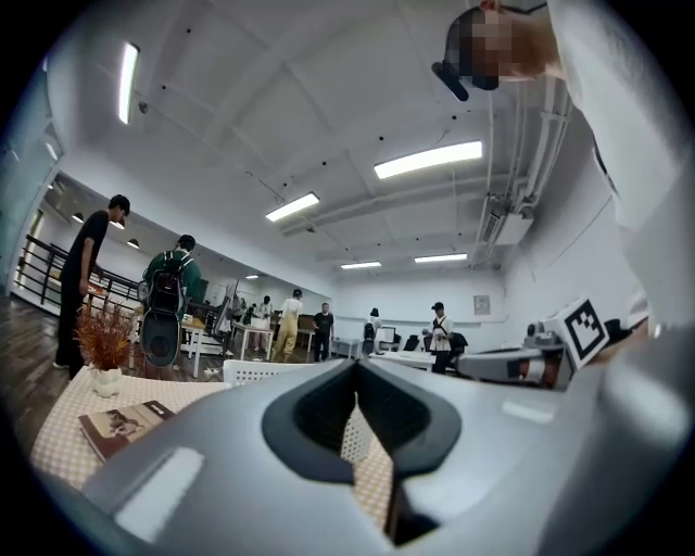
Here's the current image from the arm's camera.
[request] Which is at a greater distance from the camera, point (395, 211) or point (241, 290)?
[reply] point (241, 290)
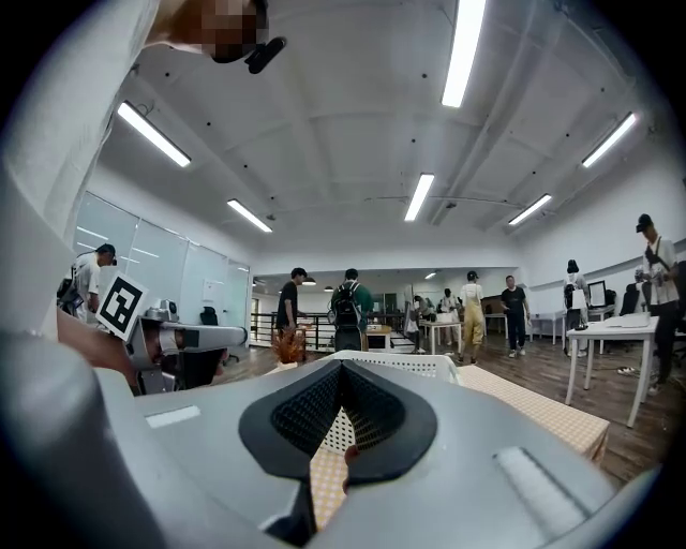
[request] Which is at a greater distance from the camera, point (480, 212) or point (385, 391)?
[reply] point (480, 212)
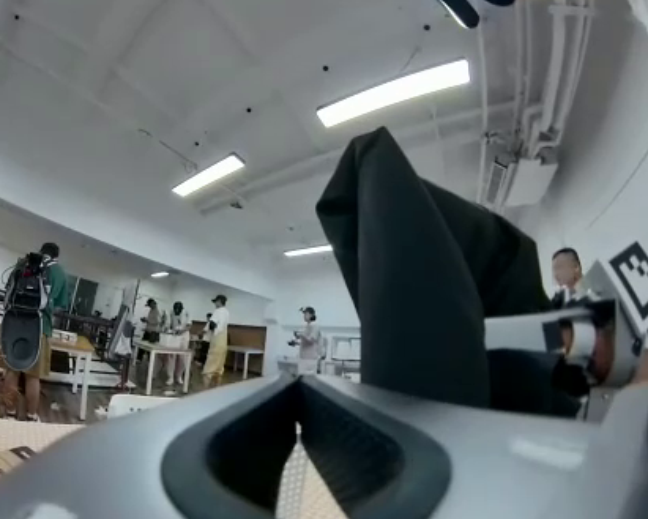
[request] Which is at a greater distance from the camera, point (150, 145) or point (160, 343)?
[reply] point (160, 343)
